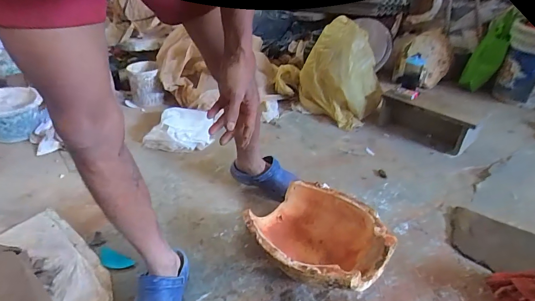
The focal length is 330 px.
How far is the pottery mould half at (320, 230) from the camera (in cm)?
83.7
